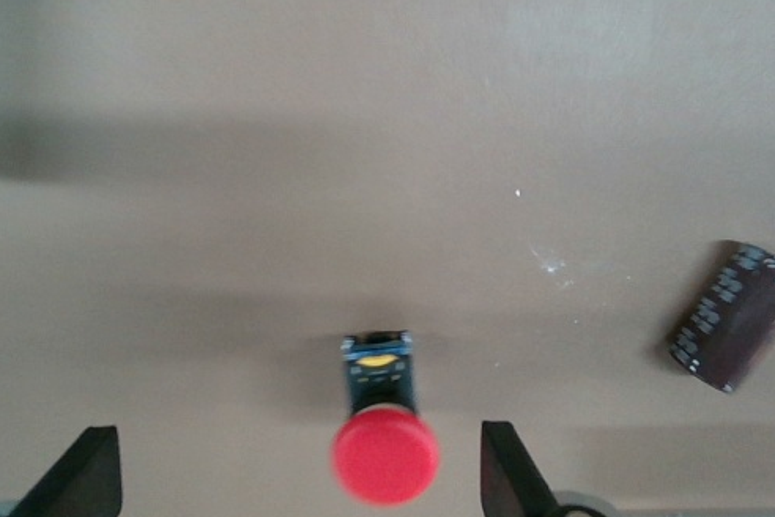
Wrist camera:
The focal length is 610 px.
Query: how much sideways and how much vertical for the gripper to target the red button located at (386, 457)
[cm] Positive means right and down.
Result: [2.6, 3.2]
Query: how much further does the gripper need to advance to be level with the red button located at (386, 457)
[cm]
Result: 5.1
